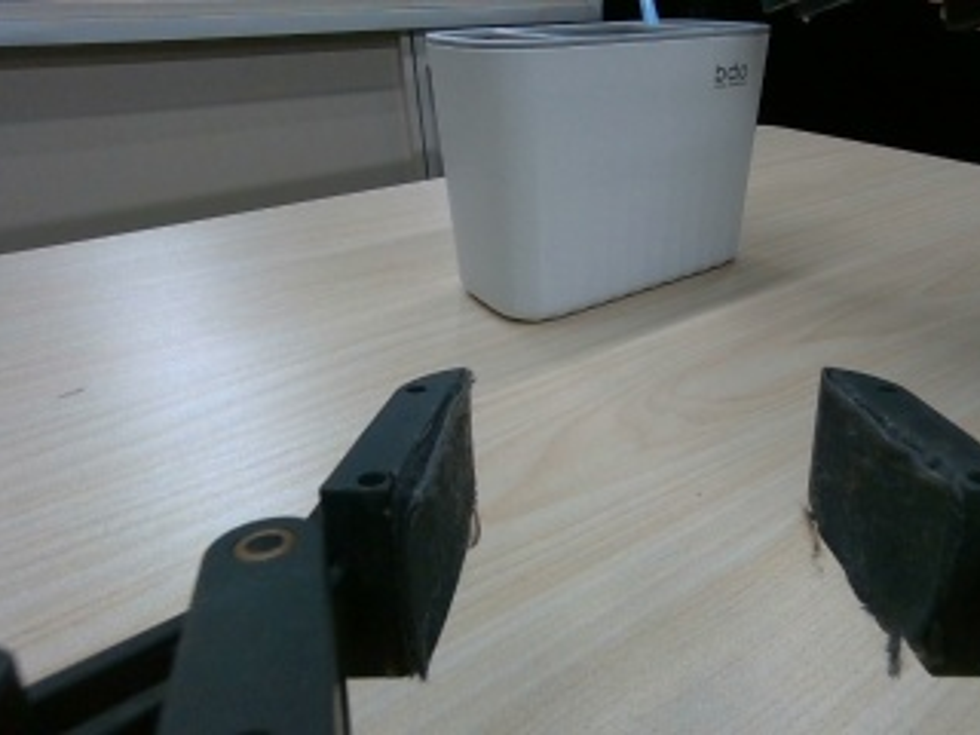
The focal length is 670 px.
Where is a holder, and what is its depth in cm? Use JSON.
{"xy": [601, 163], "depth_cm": 27.0}
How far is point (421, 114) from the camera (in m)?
1.586
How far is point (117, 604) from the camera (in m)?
0.161
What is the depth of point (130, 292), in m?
0.324
